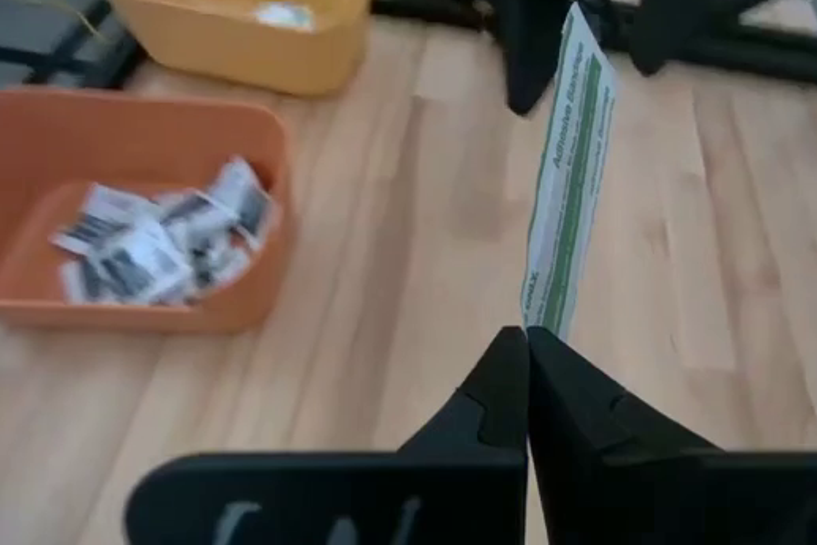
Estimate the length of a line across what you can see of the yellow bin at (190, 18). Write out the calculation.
Actual size: about 19.0 cm
Edges: (135, 35), (364, 35)
Size in pixels = 364 - 135 = 229 px
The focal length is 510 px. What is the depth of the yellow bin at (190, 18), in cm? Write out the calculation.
Depth = focal length * actual size / size in pixels = 510 * 19.0 / 229 = 42.3 cm
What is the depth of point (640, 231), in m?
0.42
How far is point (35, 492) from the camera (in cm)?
27.6
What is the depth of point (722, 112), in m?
0.52
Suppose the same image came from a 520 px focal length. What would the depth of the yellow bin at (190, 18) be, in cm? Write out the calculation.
Depth = focal length * actual size / size in pixels = 520 * 19.0 / 229 = 43.1 cm
